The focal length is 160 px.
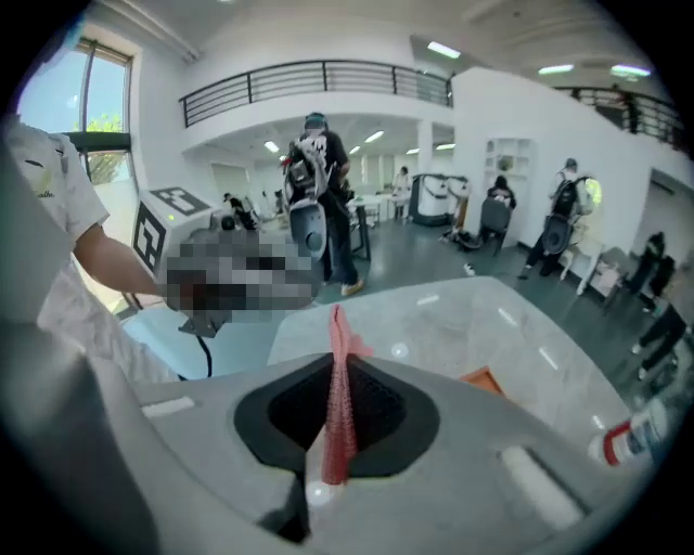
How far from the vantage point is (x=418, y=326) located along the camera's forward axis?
31.2 centimetres

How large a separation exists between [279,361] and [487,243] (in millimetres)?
3354

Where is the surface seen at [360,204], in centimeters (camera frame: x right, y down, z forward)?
(17.6, -71.9, 163.7)

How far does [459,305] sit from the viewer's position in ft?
1.132

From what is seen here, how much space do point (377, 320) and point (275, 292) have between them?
0.258m

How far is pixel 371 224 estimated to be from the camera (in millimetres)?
3294

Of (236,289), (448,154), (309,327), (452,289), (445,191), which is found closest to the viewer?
(236,289)

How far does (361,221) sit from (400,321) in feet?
5.610

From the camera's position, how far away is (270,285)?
0.136m

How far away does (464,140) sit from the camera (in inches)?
97.98

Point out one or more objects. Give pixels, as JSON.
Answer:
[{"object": "box", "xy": [485, 381]}, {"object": "cloth", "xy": [338, 383]}]

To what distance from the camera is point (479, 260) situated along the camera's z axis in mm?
1869

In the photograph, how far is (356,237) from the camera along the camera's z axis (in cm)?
283.6

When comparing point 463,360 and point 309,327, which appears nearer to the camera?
point 463,360

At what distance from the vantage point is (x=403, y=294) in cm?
40.2

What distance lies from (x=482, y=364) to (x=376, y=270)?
1748 millimetres

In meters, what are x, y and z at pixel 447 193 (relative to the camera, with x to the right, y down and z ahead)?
(2.149, -1.654, 2.889)
